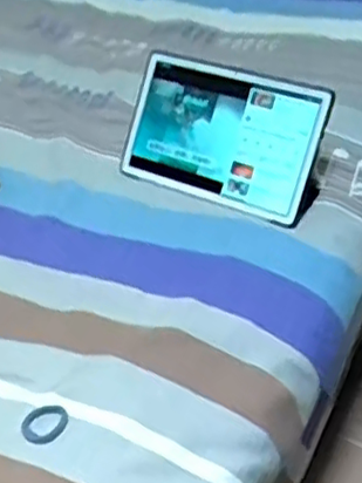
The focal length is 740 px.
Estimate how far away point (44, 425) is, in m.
0.645
